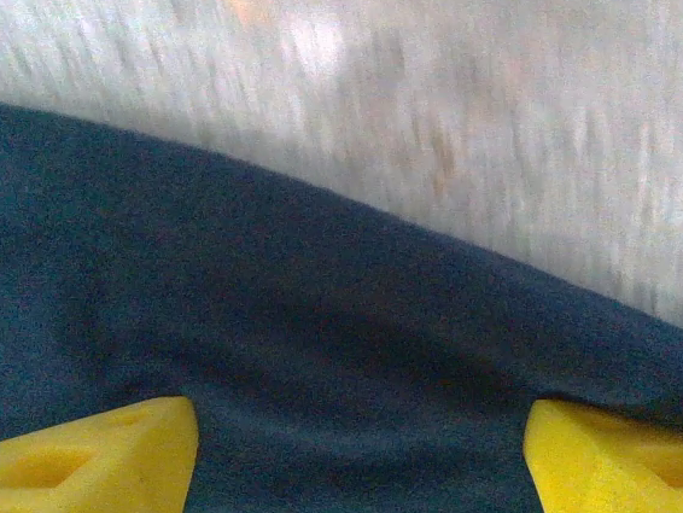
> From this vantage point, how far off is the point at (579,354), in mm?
about 82 millimeters
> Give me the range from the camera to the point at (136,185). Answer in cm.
about 8.5 centimeters
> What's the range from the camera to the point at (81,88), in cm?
about 8.1 centimeters
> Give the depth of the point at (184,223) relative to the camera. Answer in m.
about 0.086 meters
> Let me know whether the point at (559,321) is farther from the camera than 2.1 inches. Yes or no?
yes
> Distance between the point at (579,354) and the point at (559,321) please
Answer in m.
about 0.007 meters
